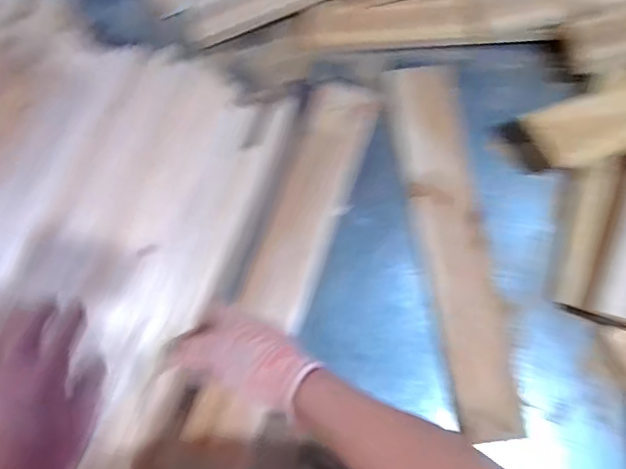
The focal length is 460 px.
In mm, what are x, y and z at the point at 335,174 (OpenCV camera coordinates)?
(31, -81, 629)

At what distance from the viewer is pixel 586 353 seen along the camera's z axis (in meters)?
0.577

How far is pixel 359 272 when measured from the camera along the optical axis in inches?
23.39

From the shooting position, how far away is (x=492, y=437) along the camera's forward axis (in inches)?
20.92

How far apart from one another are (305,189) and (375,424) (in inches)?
13.19

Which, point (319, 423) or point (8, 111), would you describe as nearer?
point (319, 423)

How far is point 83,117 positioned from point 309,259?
33.2 cm

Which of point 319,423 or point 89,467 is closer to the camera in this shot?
point 319,423

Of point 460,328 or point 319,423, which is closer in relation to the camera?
point 319,423

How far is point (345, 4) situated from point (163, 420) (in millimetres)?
625

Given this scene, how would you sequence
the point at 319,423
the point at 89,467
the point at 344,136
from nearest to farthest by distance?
the point at 319,423 < the point at 89,467 < the point at 344,136

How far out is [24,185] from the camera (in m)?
0.551

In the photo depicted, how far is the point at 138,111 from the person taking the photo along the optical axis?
23.11 inches

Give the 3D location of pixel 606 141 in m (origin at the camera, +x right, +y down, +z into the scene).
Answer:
(0.368, -0.116, 0.579)

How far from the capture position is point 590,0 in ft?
2.158

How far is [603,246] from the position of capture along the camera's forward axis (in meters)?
0.578

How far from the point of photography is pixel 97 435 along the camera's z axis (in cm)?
46.7

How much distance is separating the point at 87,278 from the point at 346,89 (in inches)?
16.76

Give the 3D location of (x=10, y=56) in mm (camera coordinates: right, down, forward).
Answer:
(-356, -209, 545)

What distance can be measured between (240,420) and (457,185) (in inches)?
15.70

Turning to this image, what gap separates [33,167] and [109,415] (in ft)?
1.004

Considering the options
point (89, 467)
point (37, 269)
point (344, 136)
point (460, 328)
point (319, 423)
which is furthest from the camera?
point (344, 136)

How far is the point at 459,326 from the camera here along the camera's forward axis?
0.576 meters
